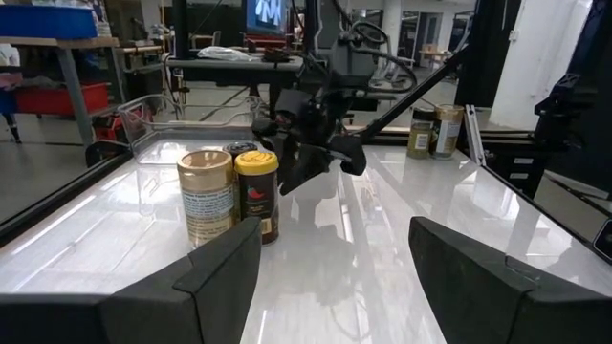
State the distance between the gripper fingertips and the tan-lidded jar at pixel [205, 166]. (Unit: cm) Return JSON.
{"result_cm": 23.6}
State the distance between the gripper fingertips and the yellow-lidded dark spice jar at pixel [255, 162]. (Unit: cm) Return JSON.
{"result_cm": 24.4}
